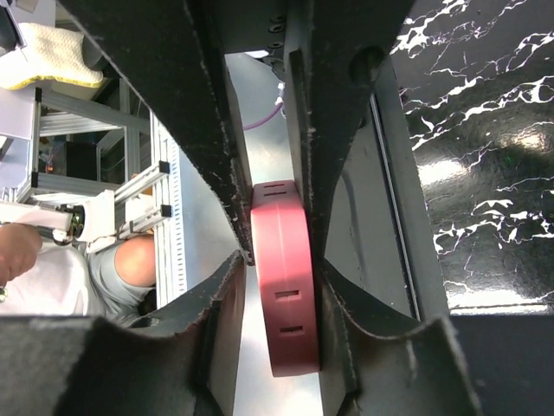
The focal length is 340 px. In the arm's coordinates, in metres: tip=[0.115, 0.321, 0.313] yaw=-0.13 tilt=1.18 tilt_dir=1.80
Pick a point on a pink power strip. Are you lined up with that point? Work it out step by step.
Pink power strip: at (280, 227)
Where the gripper would land if lowered straight down: (456, 264)
Gap right in the picture: about 0.034 m (measured parallel to the ground, though from here the point appears left of the landing spot)
Gap up in the picture: about 0.005 m
Picture right, in the arm's axes = (cos(yaw), sin(yaw)) = (cos(-0.13), sin(-0.13)) = (0.992, -0.130)
Picture up, in the arm's axes = (-sin(yaw), cos(yaw)) = (0.130, 0.992)
Move = gap right * picture right + gap up * picture up = 0.034 * (0.992, -0.130) + 0.005 * (0.130, 0.992) = (0.034, 0.001) m
New position = tip + move = (0.115, 0.321) + (0.034, 0.001) = (0.149, 0.322) m
Distance to move = sqrt(0.034^2 + 0.001^2) = 0.034 m
Lined up (within 0.02 m)? 0.034 >= 0.02, so no
